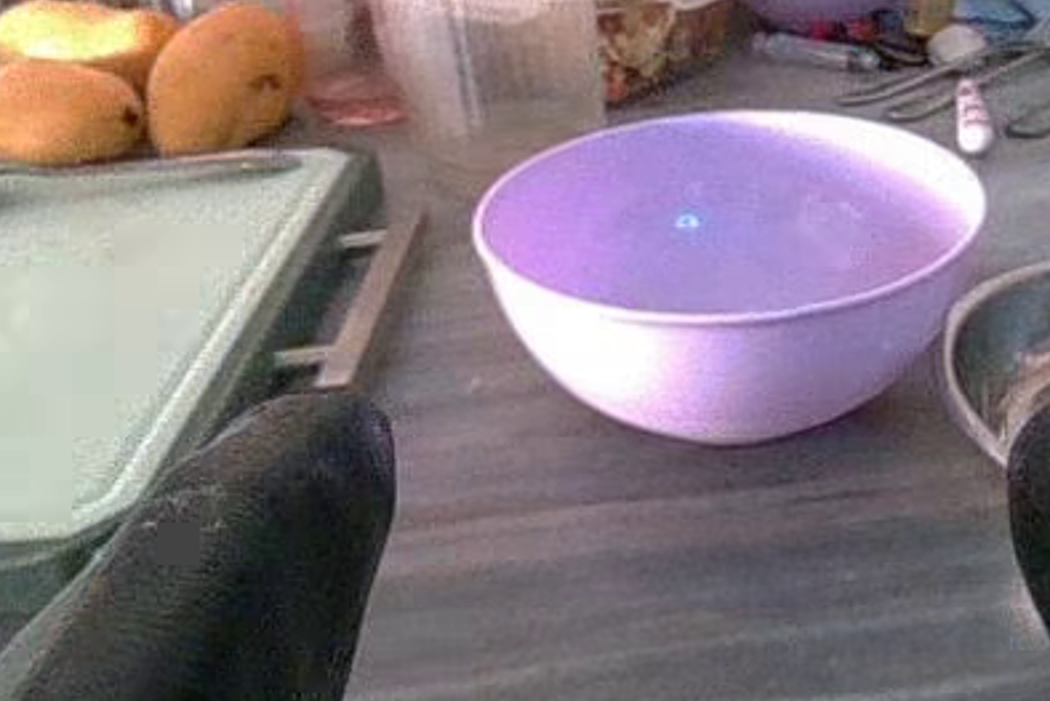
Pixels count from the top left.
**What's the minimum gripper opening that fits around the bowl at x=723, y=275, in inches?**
4.6 in

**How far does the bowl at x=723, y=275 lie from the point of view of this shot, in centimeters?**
34.2 cm

